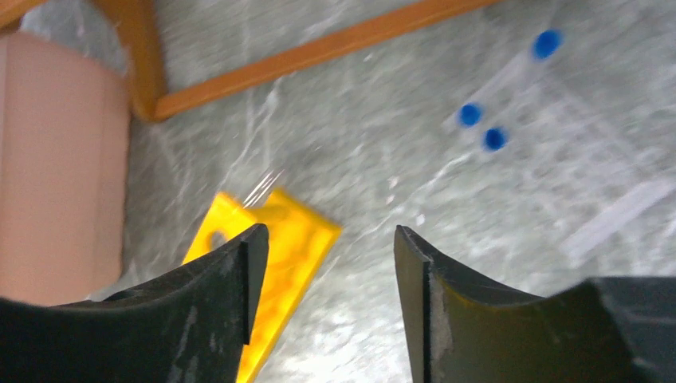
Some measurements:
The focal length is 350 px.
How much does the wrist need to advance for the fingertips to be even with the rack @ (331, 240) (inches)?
3.4 inches.

